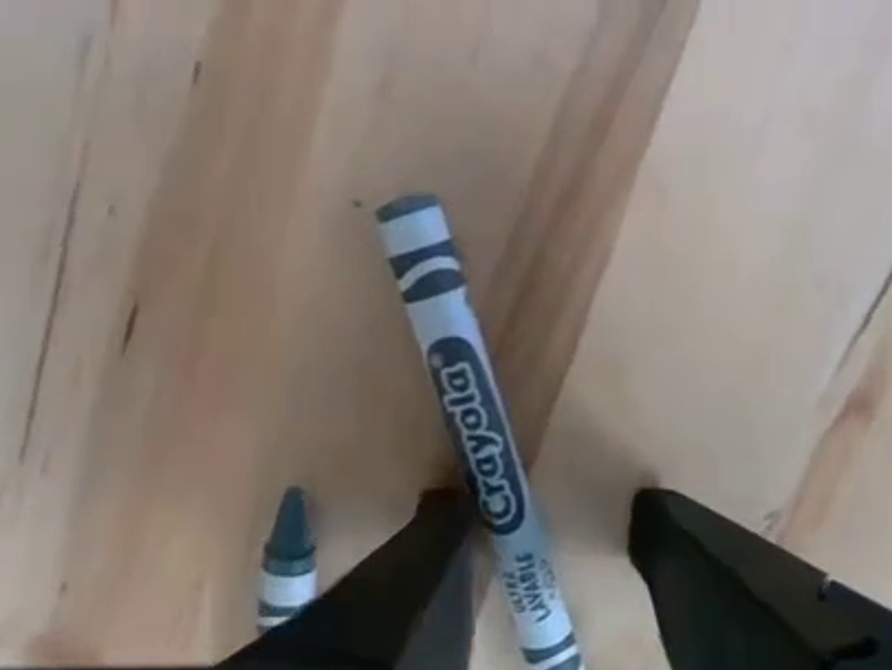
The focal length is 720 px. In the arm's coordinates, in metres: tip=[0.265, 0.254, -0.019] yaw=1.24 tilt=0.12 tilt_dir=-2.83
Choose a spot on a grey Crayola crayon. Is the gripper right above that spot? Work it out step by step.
Grey Crayola crayon: at (483, 485)
Going straight down, the gripper lands at: (576, 517)
Offset right in the picture: about -0.013 m
Offset up in the picture: about 0.010 m
Picture right, in the arm's axes = (cos(yaw), sin(yaw)) = (cos(1.24), sin(1.24)) = (0.325, 0.946)
Picture up, in the arm's axes = (-sin(yaw), cos(yaw)) = (-0.946, 0.325)
Move = offset right * picture right + offset up * picture up = -0.013 * (0.325, 0.946) + 0.010 * (-0.946, 0.325) = (-0.014, -0.009) m
New position = tip + move = (0.265, 0.254) + (-0.014, -0.009) = (0.251, 0.245) m
Distance to move = sqrt((-0.014)^2 + (-0.009)^2) = 0.017 m
Lined up (within 0.02 m)? 0.017 < 0.02, so yes
